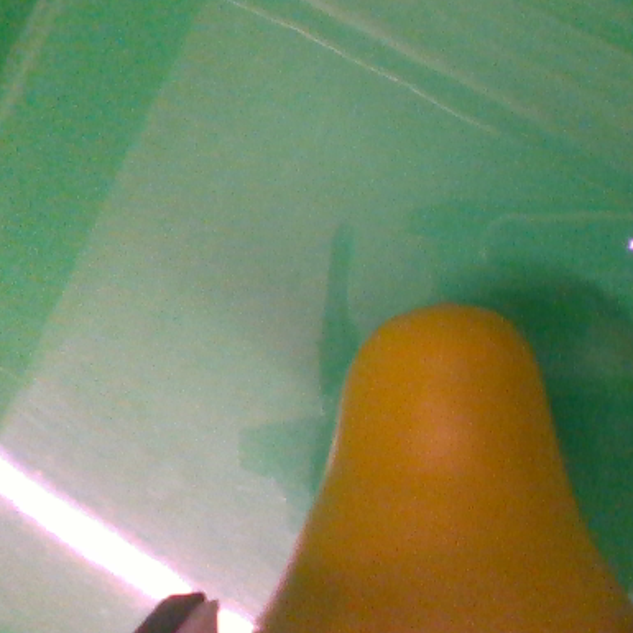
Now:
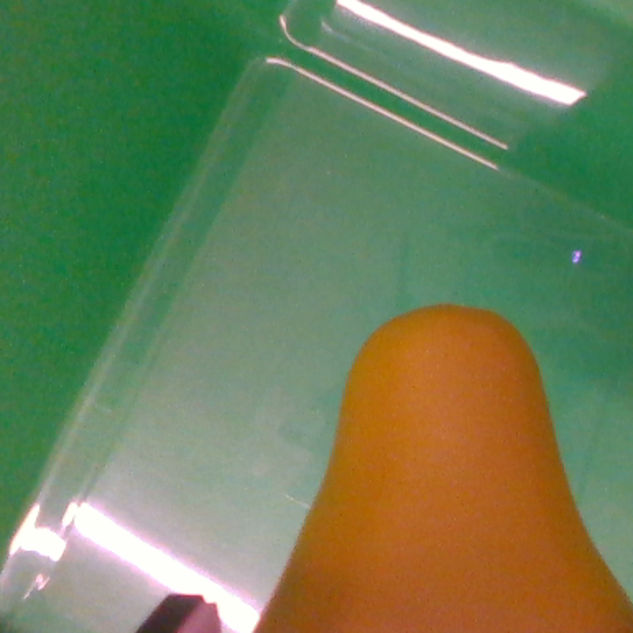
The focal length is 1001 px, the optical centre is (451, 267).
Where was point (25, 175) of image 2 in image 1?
out of view
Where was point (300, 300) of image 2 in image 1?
[235, 197]
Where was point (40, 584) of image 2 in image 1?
out of view
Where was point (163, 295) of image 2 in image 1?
[9, 188]
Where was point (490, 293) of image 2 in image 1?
[553, 186]
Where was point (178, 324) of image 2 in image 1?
[33, 237]
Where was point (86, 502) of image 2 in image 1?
out of view
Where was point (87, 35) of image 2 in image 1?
out of view
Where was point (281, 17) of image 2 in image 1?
out of view
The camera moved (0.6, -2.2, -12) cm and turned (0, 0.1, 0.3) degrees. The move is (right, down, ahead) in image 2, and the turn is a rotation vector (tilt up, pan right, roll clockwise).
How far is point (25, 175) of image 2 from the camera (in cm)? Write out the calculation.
Same point in image 1: out of view, so can't triangulate
Depth by eye ≈ 23.2 cm
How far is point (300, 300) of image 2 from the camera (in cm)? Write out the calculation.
Same point in image 1: (235, 197)
Lens distortion: small
With the camera's turn undone = (235, 197) rotated by (0, -0.1, -0.3) degrees = (233, 198)
Shift in y = 198 - 300 = -102 px
Pixels from centre = 198 - 267 = -69 px
Depth = (focal length × move down - pixels from centre × move ahead) / shift = (1001 × (-2.2) - (-69) × (-12)) / (-102) = (-2202.2 - 828) / (-102) = -3030.2 / (-102) = 29.7 cm
